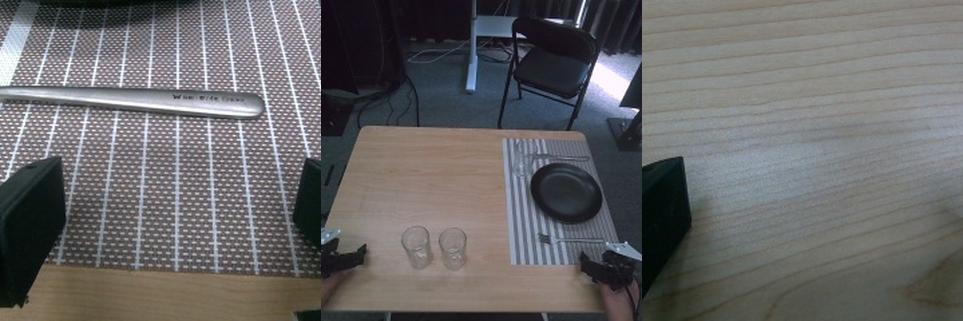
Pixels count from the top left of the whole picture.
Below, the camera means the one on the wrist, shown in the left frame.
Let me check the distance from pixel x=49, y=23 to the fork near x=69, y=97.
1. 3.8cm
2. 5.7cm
2

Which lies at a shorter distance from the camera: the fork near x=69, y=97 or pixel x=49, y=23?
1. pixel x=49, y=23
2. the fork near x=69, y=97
2

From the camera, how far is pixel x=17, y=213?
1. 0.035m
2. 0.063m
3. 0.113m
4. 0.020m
2

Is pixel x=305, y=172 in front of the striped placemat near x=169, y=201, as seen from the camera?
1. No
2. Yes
2

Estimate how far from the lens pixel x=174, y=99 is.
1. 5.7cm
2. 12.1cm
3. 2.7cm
2

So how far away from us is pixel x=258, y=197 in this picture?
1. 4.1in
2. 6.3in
1

